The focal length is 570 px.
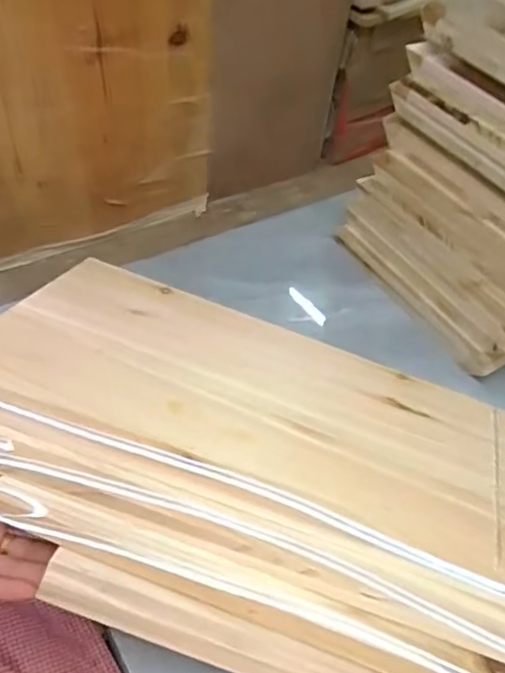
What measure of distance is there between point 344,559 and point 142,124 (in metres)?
0.488

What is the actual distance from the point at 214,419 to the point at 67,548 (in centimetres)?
13.6

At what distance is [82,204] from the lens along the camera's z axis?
0.638 metres

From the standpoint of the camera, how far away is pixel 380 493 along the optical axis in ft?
1.294

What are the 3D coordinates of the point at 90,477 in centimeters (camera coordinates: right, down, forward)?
(-11.2, 9.8, 38.2)

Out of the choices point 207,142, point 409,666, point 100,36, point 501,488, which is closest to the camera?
point 409,666

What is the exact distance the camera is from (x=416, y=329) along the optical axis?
0.627 metres

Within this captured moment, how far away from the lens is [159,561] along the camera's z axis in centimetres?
36.3

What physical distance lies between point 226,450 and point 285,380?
9.5 centimetres

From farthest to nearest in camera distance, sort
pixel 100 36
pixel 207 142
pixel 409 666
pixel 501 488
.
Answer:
pixel 207 142
pixel 100 36
pixel 501 488
pixel 409 666

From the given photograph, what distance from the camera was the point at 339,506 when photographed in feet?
1.240

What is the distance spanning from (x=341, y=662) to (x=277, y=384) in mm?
207

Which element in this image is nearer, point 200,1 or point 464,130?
point 464,130

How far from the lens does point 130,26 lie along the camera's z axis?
54.8 centimetres

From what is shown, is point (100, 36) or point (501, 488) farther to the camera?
point (100, 36)

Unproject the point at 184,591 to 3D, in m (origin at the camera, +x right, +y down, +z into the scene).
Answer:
(-0.044, 0.166, 0.356)

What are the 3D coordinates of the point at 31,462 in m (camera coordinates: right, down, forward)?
(-0.155, 0.088, 0.385)

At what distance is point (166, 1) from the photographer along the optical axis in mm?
552

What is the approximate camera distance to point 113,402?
427mm

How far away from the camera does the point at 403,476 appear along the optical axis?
41.2cm

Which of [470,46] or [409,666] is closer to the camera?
[409,666]

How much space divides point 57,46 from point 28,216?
0.564ft

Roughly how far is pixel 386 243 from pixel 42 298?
370mm
